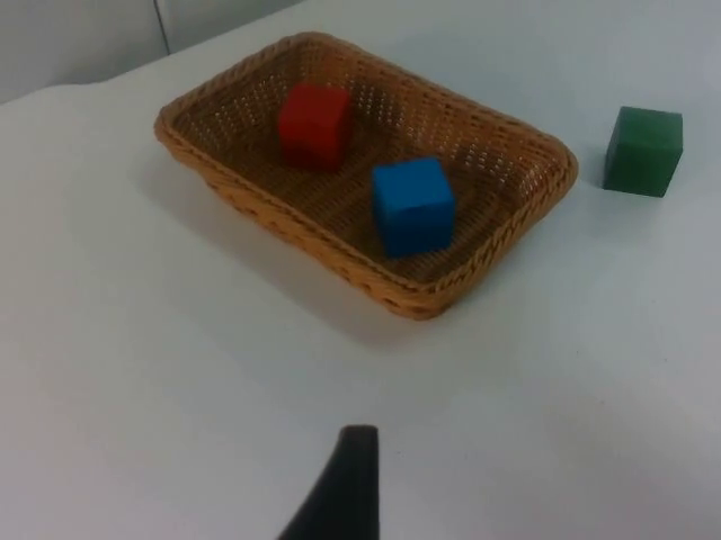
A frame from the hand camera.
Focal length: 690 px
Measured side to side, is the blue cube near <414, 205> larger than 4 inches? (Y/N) N
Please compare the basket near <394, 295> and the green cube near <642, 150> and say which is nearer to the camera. basket
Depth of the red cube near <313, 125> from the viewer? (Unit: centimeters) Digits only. 55
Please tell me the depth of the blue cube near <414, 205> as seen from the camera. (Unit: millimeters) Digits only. 486
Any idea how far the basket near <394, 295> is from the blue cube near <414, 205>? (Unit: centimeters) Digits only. 8
